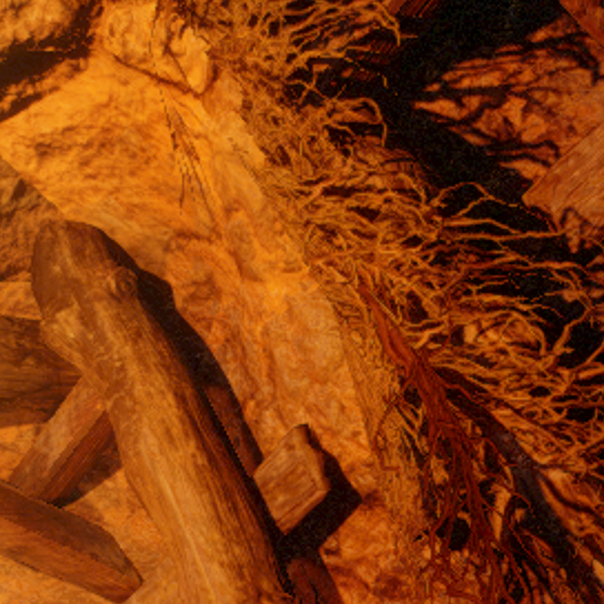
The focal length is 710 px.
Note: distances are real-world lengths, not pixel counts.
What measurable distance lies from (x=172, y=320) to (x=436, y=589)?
4.92 ft

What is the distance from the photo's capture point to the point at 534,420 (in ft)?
4.35

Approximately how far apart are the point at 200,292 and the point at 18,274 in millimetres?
690

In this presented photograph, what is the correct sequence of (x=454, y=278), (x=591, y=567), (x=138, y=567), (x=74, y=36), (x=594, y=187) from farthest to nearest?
(x=138, y=567)
(x=74, y=36)
(x=594, y=187)
(x=454, y=278)
(x=591, y=567)

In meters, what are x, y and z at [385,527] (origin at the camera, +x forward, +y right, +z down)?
(2.15, 0.27, 0.72)

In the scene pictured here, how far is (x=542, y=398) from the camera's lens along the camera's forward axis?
4.21 ft

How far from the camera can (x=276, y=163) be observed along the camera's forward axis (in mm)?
2167

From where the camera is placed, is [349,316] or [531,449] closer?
[531,449]

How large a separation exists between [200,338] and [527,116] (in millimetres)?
1468

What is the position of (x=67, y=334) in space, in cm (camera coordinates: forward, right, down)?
(263, -79, 14)

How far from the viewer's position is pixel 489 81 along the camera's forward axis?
221cm

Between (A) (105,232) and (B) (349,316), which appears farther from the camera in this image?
(A) (105,232)

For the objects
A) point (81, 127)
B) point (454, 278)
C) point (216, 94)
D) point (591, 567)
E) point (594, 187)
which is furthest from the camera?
point (81, 127)

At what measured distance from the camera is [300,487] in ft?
7.17

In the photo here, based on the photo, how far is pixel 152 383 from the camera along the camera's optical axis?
7.99ft

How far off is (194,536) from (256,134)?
1.18 m

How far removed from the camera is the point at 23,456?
3.03m

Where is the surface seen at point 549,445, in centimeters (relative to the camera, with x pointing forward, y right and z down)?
(134, 50, 29)

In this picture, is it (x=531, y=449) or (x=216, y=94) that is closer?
(x=531, y=449)

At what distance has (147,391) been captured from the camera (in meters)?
2.41

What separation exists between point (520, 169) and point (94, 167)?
4.84ft

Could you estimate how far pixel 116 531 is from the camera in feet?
9.68

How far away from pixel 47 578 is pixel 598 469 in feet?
7.99
